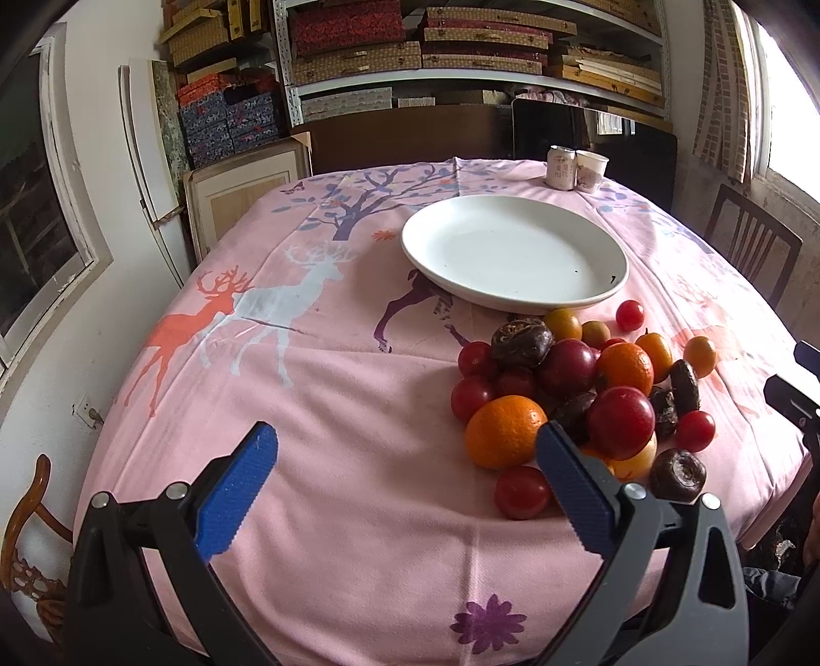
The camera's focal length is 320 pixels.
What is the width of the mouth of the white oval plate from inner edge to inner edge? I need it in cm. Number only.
24.7
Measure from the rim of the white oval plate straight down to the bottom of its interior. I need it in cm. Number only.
3.1
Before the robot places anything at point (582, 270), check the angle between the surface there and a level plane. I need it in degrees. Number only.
6
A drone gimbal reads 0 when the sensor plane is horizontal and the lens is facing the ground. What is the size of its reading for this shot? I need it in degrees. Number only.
48
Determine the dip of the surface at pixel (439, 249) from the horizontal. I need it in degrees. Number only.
15
